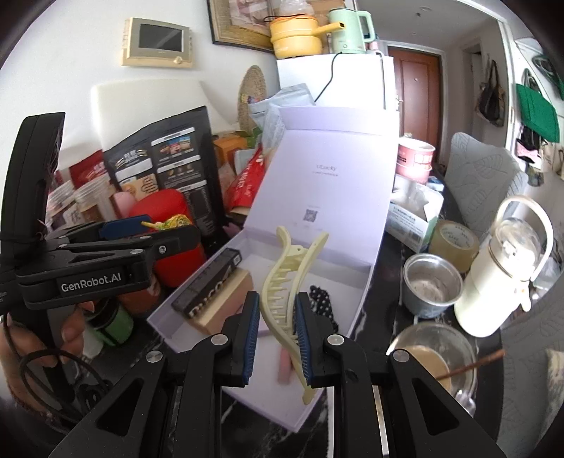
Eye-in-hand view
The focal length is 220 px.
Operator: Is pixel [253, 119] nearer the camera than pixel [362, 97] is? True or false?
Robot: True.
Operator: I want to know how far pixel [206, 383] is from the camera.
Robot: Approximately 5.1 centimeters.
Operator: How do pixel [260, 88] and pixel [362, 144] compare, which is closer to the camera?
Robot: Pixel [362, 144].
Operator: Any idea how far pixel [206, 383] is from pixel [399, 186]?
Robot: Approximately 43.2 centimeters.
